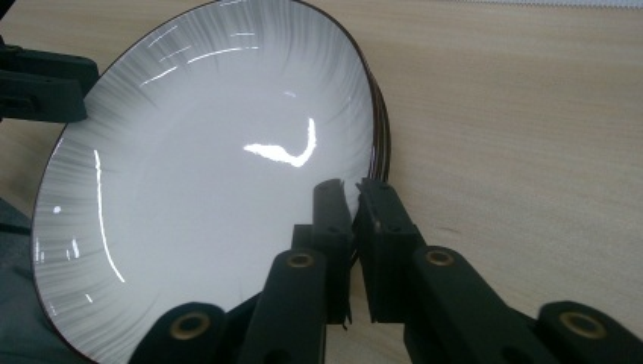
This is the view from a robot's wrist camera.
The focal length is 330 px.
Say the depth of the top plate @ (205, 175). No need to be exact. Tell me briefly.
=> Close to 189 millimeters.
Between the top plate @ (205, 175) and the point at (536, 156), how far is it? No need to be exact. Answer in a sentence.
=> It comes to 167 millimeters.
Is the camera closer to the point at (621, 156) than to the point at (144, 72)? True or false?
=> True
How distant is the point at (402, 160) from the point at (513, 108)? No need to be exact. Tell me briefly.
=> Close to 56 millimeters.
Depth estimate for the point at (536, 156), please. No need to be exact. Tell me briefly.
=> Approximately 145 millimeters.
